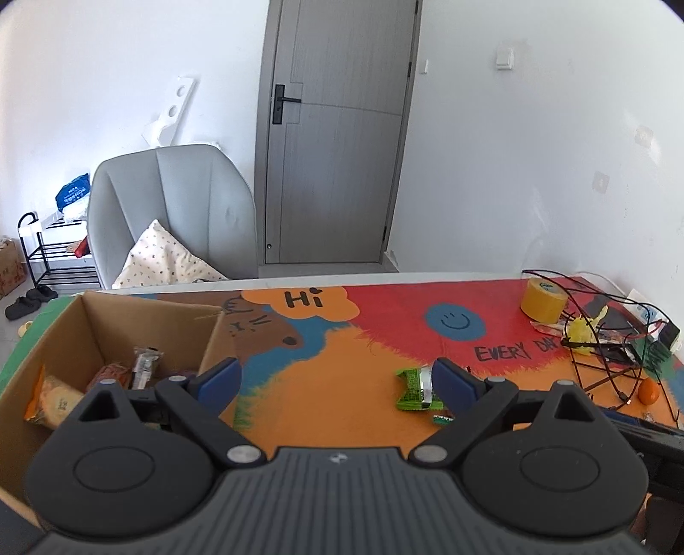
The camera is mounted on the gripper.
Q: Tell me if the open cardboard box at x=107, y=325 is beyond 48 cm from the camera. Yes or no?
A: No.
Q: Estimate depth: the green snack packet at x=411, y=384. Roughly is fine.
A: 29 cm or so.
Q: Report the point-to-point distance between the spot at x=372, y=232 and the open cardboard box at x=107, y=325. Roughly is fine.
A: Looks like 188 cm.
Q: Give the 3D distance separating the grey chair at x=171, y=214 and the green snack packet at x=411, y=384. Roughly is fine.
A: I'd say 74 cm.
